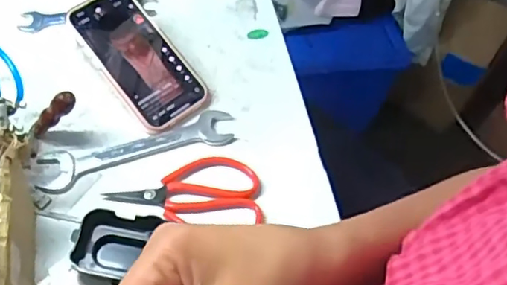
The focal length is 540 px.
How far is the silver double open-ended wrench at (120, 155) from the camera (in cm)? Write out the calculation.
Edge pixels: (31, 173), (232, 120)
Real size across the line of sight ≈ 18.7 cm
Size in the image = √((232 - 31)² + (173 - 120)²) = 208 px
Depth = focal length × real size / size in the image = 540 × 18.7 / 208 = 48.5 cm
